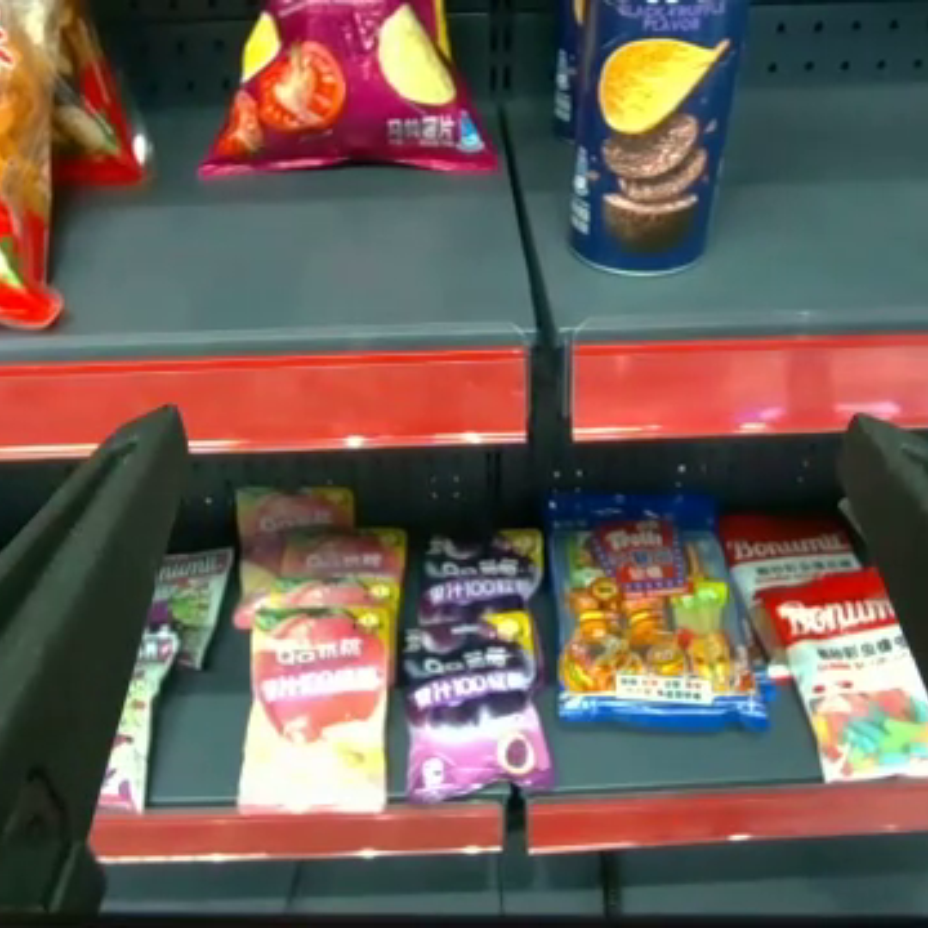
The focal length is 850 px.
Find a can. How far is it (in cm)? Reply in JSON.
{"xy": [658, 42], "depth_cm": 32.8}
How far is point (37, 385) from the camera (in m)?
0.353
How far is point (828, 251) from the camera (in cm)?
40.5
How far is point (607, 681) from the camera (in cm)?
66.2
